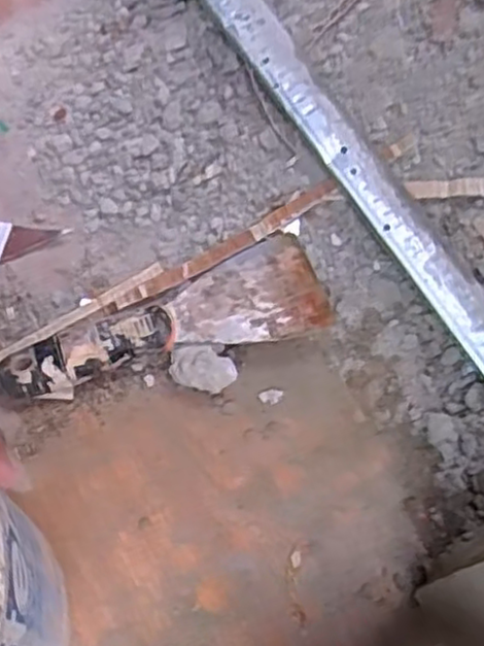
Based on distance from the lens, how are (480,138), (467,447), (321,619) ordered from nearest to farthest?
(321,619)
(467,447)
(480,138)

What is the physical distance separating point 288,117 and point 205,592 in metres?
0.296

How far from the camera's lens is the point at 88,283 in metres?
0.472

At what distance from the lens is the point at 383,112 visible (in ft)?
1.597

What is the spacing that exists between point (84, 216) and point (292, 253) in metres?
0.142

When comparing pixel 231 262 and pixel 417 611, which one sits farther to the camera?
pixel 231 262

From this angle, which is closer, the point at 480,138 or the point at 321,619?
the point at 321,619

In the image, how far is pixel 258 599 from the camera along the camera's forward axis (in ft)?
1.295

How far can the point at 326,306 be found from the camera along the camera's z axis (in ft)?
1.478

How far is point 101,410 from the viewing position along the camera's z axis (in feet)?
1.437

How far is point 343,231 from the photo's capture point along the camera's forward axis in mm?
480

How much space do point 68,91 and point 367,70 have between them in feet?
0.660

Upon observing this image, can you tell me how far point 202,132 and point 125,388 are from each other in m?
0.181

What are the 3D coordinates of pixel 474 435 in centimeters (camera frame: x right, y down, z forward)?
(13.6, 6.8, 43.7)

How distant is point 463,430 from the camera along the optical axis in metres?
0.437

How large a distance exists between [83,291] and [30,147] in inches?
4.58

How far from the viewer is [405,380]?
454mm

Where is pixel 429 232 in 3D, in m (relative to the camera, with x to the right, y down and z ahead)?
(0.109, -0.050, 0.454)

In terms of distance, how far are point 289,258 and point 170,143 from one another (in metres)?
0.118

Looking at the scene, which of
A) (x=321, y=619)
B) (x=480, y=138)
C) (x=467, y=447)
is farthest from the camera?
(x=480, y=138)

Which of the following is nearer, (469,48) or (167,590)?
(167,590)

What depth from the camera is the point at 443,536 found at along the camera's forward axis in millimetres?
414

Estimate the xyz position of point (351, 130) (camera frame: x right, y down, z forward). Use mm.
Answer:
(64, -112, 468)
